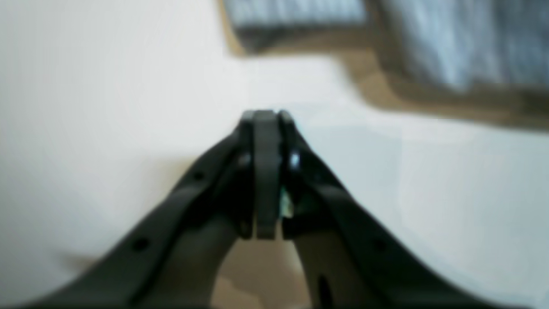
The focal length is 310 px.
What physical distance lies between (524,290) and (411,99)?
0.08 m

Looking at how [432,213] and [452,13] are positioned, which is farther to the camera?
[432,213]

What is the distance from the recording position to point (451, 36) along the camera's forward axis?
78 millimetres

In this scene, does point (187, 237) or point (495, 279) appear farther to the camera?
point (495, 279)

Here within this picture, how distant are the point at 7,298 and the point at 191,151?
313 millimetres

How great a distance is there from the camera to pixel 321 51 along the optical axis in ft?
0.30

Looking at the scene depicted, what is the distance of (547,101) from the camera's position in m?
0.08

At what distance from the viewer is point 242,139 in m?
0.10

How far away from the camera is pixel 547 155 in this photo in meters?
0.09

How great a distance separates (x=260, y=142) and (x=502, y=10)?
7.1cm

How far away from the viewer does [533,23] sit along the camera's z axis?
0.07 metres

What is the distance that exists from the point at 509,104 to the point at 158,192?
13.9 cm

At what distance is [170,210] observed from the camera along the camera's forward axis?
0.07m

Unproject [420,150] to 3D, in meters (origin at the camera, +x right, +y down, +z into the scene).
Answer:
(0.045, -0.001, 0.096)

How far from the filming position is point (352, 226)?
6.9 centimetres

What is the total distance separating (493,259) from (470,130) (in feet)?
0.16

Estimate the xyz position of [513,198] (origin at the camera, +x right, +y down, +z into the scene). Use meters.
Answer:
(0.071, 0.013, 0.093)

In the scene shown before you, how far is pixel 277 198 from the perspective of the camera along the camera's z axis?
0.321 ft

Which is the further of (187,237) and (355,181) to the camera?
(355,181)

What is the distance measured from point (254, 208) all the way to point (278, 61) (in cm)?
4.9

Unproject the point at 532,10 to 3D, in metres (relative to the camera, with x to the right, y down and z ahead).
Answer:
(0.059, -0.033, 0.070)
